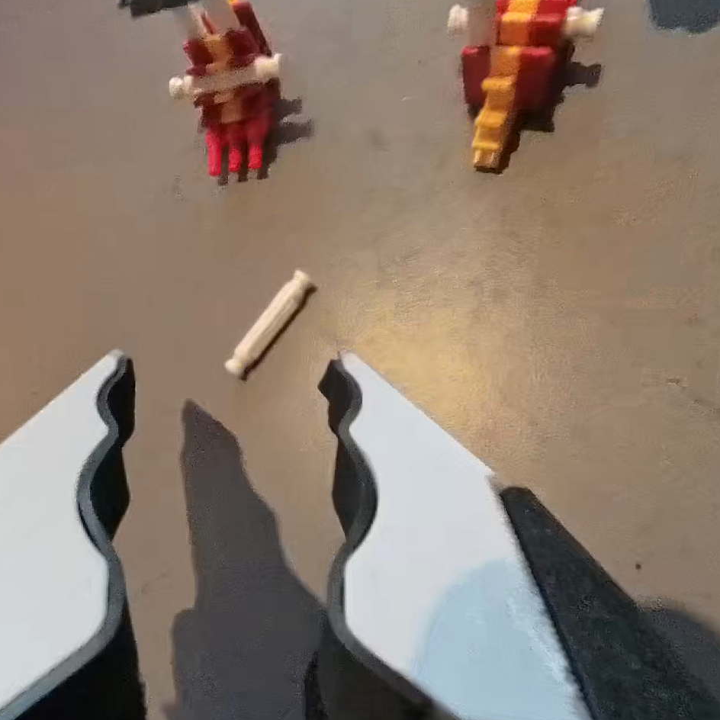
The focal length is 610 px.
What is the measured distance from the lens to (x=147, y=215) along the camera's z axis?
19.0 cm

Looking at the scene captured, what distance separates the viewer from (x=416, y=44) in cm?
18.5

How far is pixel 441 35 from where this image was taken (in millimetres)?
184

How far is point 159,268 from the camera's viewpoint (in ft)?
0.606

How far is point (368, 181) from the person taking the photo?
179mm
